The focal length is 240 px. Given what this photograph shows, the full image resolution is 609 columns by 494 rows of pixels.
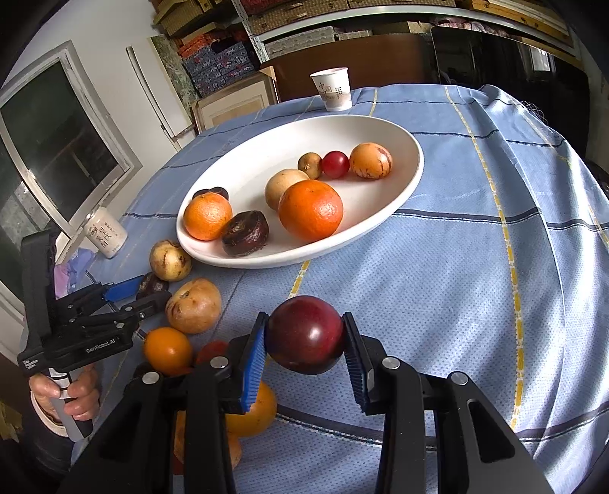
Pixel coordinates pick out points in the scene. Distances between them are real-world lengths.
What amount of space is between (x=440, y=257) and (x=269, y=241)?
5.24 inches

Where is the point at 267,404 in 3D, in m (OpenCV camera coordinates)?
(-0.019, 0.080, 0.099)

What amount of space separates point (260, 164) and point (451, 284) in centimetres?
27.0

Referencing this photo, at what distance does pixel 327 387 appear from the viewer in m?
0.116

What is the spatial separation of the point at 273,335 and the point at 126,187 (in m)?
1.470

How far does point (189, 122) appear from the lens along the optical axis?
135.8cm

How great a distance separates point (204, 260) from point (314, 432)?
136 mm

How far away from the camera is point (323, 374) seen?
12.3cm

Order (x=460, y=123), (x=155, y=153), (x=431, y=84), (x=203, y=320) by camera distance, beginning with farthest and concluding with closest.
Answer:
(x=155, y=153) > (x=431, y=84) > (x=460, y=123) > (x=203, y=320)

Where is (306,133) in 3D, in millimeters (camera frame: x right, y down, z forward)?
(3, -158, 301)

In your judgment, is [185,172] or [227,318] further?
[185,172]

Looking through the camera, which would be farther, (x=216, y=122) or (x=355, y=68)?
(x=216, y=122)

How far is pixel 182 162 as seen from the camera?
19.82 inches

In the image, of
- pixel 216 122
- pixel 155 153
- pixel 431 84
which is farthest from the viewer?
pixel 216 122

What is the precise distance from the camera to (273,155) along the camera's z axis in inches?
12.04

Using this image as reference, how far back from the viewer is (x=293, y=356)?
0.095m

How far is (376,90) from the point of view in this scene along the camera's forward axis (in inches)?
16.36

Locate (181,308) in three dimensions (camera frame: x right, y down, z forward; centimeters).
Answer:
(-8.7, 4.3, 14.6)

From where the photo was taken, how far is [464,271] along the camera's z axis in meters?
0.132

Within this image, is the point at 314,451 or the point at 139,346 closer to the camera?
the point at 314,451

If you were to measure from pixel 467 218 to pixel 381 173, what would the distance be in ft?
0.279

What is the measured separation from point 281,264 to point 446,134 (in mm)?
278

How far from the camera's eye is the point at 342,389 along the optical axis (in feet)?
0.370
